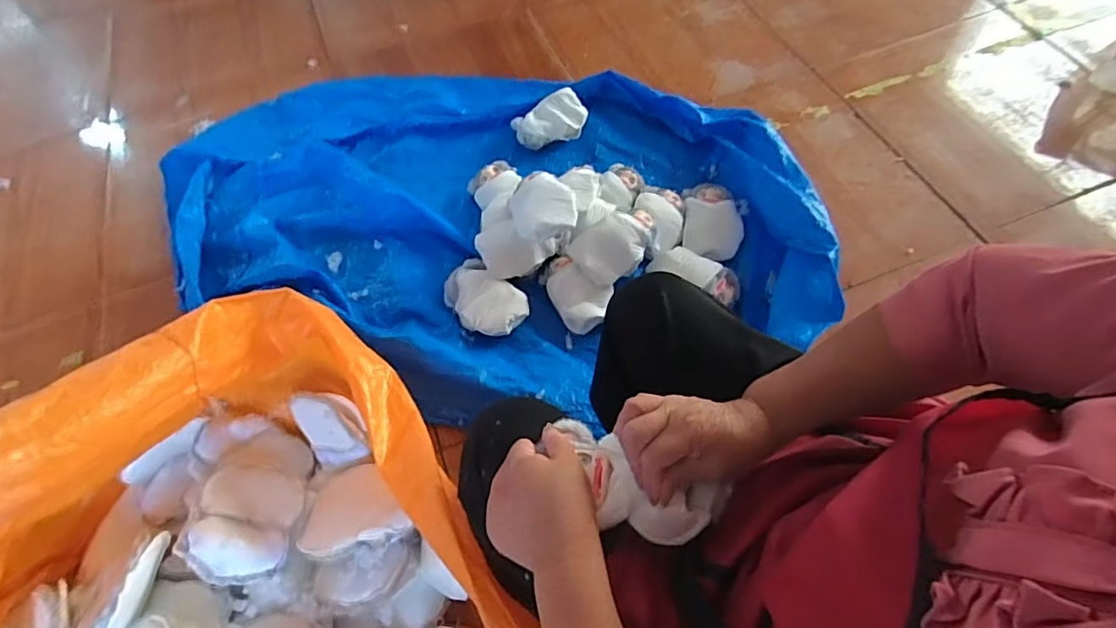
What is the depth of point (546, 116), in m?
1.260
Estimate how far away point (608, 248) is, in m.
1.020
